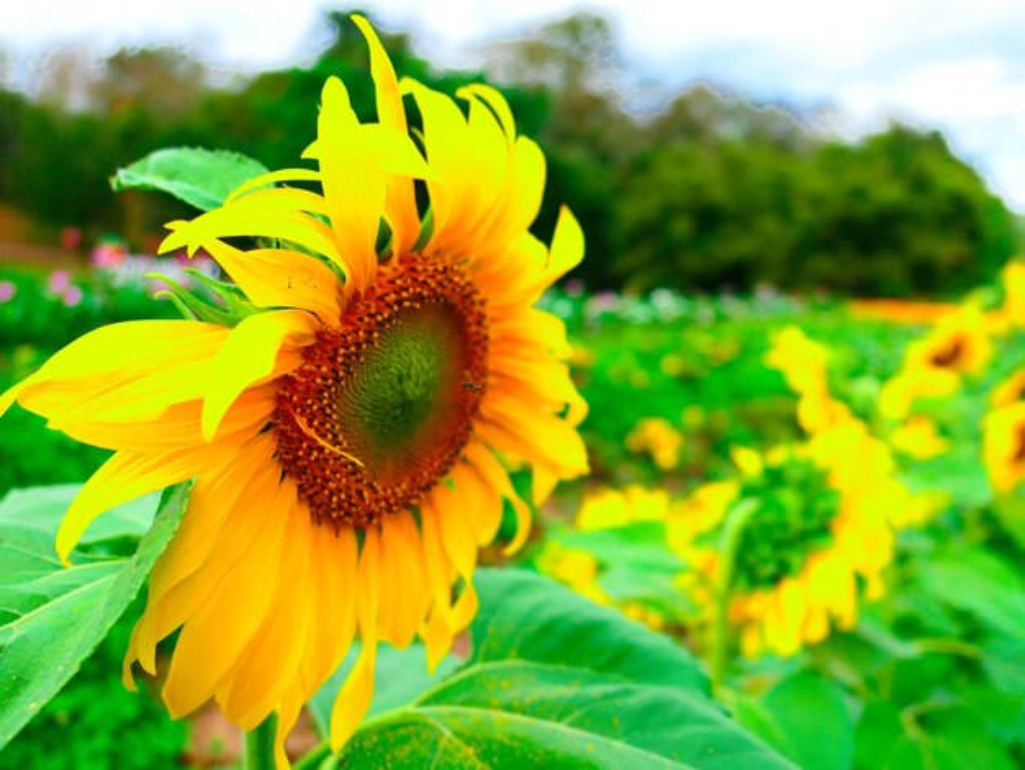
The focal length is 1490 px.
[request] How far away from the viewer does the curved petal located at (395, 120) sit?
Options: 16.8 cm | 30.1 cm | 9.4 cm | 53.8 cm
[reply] 53.8 cm
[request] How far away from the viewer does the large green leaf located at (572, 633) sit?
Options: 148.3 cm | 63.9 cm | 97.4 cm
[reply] 63.9 cm
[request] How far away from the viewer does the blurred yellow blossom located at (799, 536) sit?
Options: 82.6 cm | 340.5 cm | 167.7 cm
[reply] 82.6 cm
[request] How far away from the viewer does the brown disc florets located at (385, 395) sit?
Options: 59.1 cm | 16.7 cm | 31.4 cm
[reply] 59.1 cm
